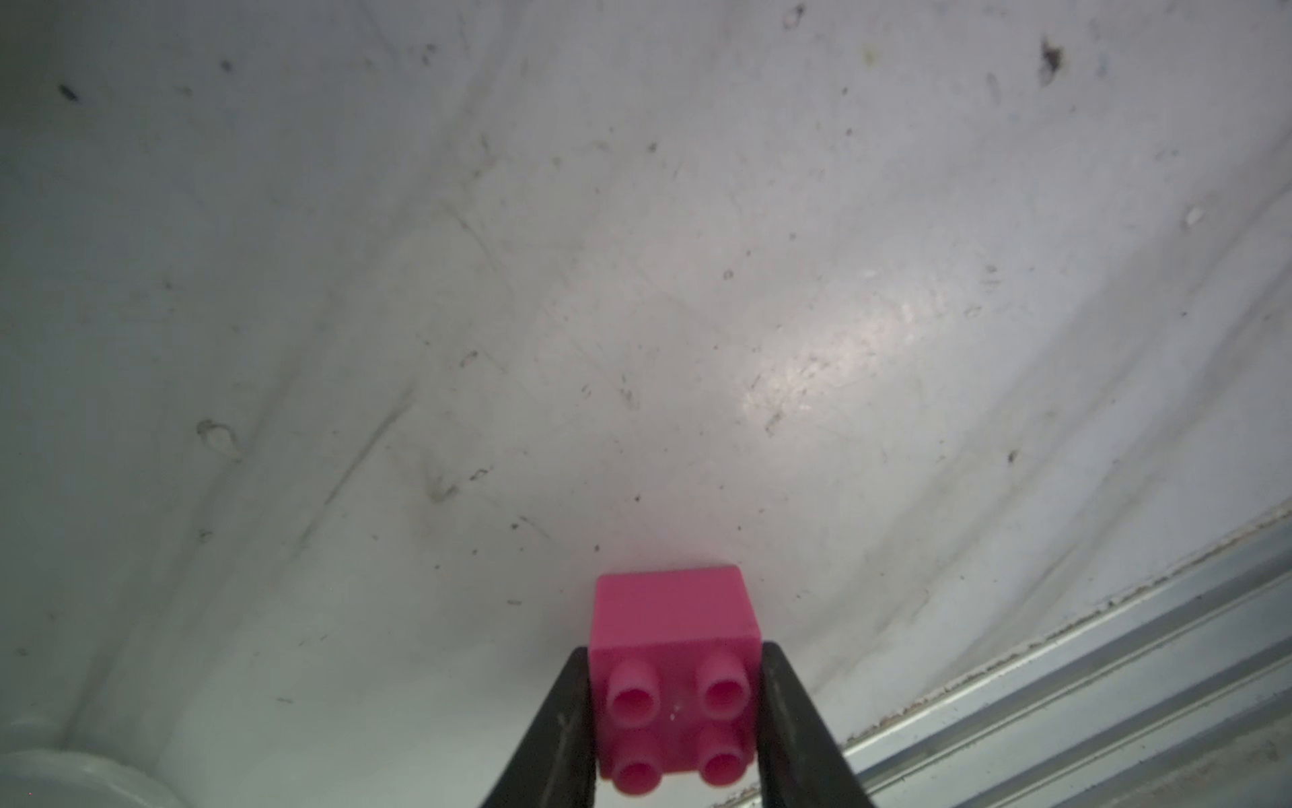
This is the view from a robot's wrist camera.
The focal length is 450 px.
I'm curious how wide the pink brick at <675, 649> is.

~0.030 m

